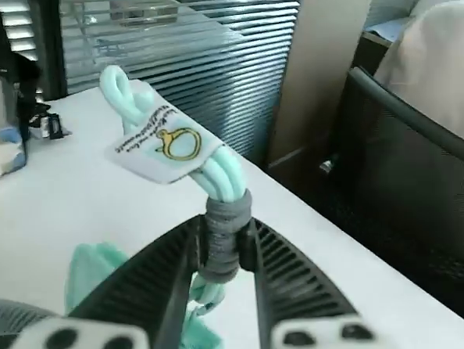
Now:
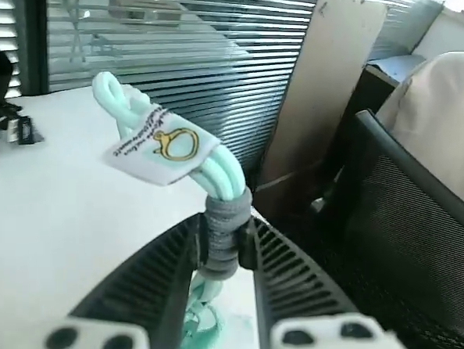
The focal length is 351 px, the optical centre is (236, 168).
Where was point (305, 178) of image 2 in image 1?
[317, 152]
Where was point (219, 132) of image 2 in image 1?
[227, 116]
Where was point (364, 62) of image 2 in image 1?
[361, 30]
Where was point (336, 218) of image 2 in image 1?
[347, 178]
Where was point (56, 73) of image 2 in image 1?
[72, 77]
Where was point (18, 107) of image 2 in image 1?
[47, 106]
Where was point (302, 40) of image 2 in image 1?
[295, 17]
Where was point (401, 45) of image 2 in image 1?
[397, 9]
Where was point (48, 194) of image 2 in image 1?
[83, 180]
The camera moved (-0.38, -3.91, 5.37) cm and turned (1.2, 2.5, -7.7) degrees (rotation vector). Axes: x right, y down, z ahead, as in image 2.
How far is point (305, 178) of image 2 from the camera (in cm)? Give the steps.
In image 1: (317, 152)
Lens distortion: small
Corrected for the turn = (317, 152) rotated by (-1.2, -2.5, 7.7) degrees = (302, 169)
Shift in y = 169 - 178 = -9 px, too small to triangulate
Estimated depth ≈ 155.9 cm
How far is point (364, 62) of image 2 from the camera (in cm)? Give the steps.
In image 1: (361, 30)
Lens distortion: small
Corrected for the turn = (361, 30) rotated by (-1.2, -2.5, 7.7) degrees = (360, 57)
Shift in y = 57 - 62 = -5 px, too small to triangulate
Estimated depth ≈ 132.3 cm
